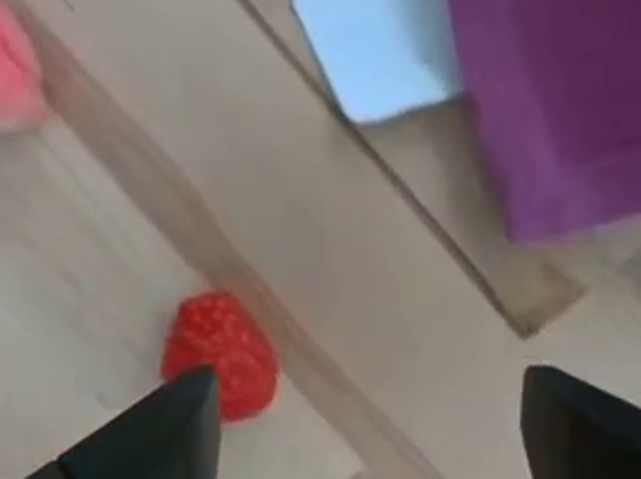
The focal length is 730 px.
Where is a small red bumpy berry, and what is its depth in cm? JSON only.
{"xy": [218, 339], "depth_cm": 14.3}
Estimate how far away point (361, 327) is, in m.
0.155
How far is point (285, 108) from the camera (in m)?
0.149
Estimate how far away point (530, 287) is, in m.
0.152
